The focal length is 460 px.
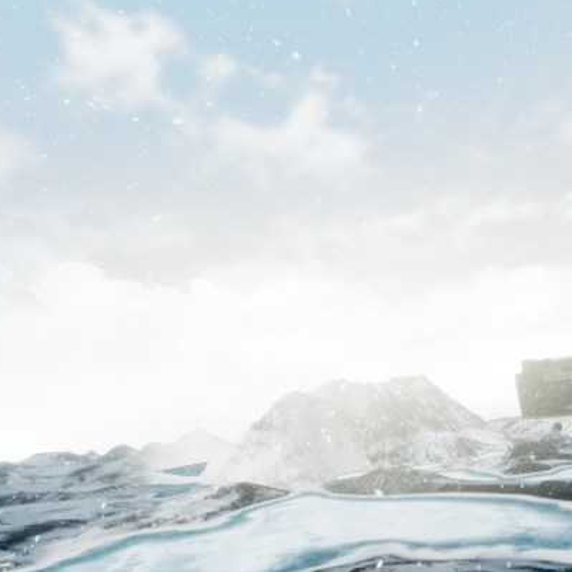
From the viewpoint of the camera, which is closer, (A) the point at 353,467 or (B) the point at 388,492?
(B) the point at 388,492

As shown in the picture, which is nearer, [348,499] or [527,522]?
[527,522]

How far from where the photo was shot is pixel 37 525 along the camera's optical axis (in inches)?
708

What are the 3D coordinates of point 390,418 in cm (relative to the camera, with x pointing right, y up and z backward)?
(710, -915, -2925)

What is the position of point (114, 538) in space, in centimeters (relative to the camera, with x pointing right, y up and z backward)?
(-604, -921, -1623)

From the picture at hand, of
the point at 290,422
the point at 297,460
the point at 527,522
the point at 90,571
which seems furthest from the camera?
the point at 290,422

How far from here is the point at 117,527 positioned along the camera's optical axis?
1738 centimetres

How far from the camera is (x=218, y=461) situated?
102 ft

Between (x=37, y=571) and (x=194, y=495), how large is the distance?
7.90 metres

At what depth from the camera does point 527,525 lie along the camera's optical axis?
11.2 meters

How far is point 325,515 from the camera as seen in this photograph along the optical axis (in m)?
16.0

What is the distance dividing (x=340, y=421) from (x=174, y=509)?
14.5 m

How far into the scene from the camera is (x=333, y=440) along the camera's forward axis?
93.0 ft

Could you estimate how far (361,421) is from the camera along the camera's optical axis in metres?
32.0

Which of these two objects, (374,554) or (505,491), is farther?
(505,491)

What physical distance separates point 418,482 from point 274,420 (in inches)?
492

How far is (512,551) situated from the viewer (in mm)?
8940

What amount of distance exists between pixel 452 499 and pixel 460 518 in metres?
1.98

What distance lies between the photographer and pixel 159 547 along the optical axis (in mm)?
14748

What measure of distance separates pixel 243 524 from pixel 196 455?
36283mm

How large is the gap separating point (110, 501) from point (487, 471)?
64.4 feet

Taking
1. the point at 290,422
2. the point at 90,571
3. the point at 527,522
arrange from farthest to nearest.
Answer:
the point at 290,422
the point at 90,571
the point at 527,522

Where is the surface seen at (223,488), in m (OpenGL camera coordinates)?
(-2.78, -9.49, -20.49)
